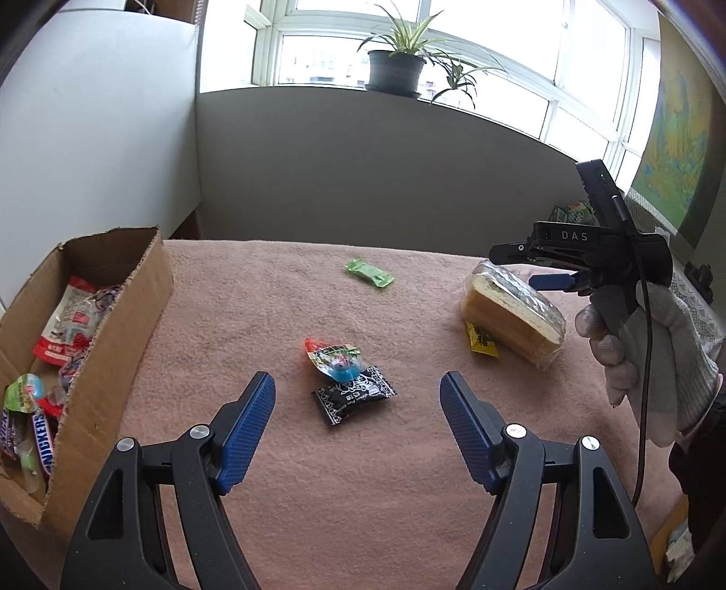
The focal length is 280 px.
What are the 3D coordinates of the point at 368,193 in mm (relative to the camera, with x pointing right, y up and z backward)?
(27, 292, -713)

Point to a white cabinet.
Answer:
(91, 136)

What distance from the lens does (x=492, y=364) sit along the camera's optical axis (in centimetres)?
21.9

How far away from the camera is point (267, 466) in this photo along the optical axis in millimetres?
138

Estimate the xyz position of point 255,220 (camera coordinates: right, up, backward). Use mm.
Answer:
(-293, 231, -739)

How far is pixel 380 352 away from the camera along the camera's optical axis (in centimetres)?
21.7

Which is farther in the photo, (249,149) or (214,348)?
(249,149)

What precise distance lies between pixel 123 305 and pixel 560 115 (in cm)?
208.4

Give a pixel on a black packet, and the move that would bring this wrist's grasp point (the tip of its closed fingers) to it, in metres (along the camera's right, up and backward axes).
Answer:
(354,400), offset (-0.002, -0.029, -0.042)

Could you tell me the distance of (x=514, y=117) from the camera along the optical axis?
1.180 metres

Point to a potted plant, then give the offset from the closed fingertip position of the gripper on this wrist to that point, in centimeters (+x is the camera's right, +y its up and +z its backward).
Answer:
(395, 68), offset (9.0, 59.6, -36.6)

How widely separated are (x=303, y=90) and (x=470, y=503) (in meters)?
0.768

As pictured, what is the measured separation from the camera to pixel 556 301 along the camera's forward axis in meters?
0.306

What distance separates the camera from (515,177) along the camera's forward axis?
686 mm

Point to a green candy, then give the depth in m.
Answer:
(369,272), 0.284 m

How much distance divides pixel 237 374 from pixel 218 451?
12.8 cm

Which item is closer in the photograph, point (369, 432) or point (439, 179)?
point (369, 432)

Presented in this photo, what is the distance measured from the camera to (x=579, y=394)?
0.646ft

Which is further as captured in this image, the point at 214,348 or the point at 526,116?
the point at 526,116

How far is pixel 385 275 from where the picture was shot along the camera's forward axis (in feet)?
0.937

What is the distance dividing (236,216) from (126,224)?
383 mm

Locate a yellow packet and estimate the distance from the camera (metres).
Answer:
[483, 338], 0.233 metres

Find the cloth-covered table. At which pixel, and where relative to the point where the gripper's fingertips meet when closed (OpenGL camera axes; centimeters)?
[409,499], offset (3.0, -8.2, -0.2)
